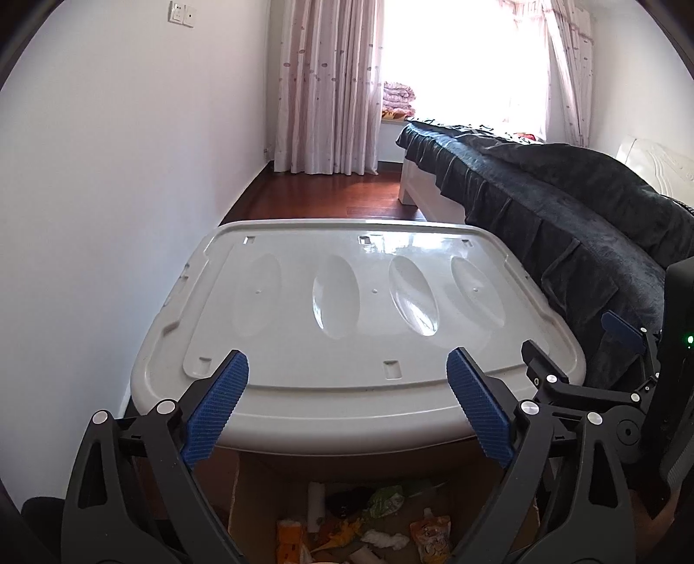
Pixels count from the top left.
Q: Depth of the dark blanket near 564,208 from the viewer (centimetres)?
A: 40 cm or so.
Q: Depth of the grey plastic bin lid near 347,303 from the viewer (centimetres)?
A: 37 cm or so.
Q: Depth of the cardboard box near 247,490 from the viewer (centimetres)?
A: 23 cm or so.
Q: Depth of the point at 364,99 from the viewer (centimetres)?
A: 159 cm or so.
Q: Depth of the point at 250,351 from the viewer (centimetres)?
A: 30 cm or so.
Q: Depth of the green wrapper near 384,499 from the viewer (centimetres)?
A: 38 cm or so.
